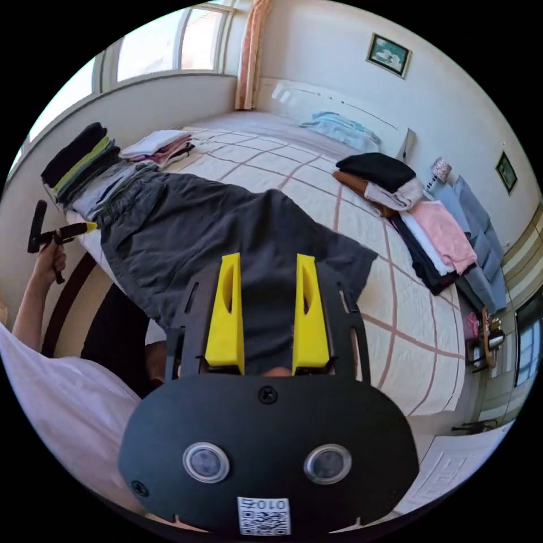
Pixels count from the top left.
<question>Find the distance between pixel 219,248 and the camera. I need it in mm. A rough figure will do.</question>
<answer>~262mm.</answer>
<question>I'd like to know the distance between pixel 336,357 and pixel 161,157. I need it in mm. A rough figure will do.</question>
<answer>~711mm.</answer>
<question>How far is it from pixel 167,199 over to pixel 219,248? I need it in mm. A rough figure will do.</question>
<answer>~184mm.</answer>
